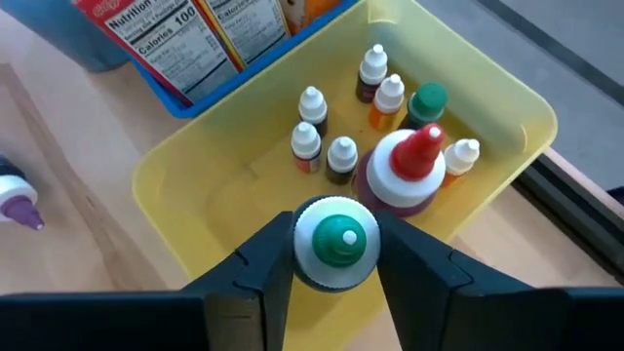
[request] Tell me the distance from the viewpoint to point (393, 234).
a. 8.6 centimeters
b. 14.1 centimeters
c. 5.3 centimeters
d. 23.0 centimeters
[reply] a
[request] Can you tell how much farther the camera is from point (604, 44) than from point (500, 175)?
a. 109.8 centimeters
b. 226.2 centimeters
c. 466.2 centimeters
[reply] a
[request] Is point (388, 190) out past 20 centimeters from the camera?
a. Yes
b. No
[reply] b
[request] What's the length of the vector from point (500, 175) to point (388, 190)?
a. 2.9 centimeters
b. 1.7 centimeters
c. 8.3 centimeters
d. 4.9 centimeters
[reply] c
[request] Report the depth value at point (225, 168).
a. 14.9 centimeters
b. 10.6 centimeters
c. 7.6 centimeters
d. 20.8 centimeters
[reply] d
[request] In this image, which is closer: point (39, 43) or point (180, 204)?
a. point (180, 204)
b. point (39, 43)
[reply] a
